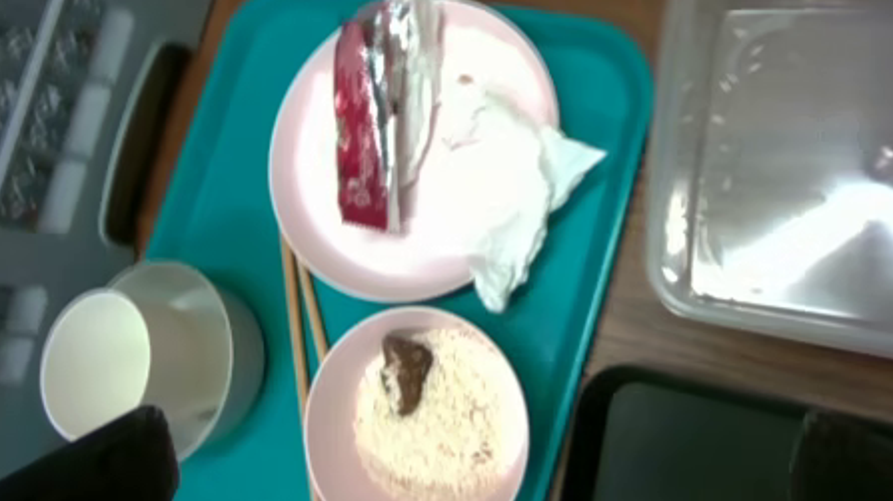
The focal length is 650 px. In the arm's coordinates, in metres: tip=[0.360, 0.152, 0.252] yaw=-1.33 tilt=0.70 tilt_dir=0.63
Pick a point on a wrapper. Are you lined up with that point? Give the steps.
Wrapper: pixel (378, 110)
Spot straight below the gripper: (634, 376)
Error right in the image ~ -0.131 m
Error up in the image ~ 0.144 m
Image right, in the arm's axes = (cos(yaw), sin(yaw)) = (cos(-1.33), sin(-1.33)) = (0.238, -0.971)
Image up, in the arm's axes = (-sin(yaw), cos(yaw)) = (0.971, 0.238)
Move = error right * image right + error up * image up = -0.131 * (0.238, -0.971) + 0.144 * (0.971, 0.238) = (0.109, 0.161) m
New position = tip + move = (0.360, 0.152) + (0.109, 0.161) = (0.469, 0.313) m
Length of the move = sqrt(0.109**2 + 0.161**2) = 0.194 m
Lined up (within 0.02 m)? 0.194 >= 0.02, so no
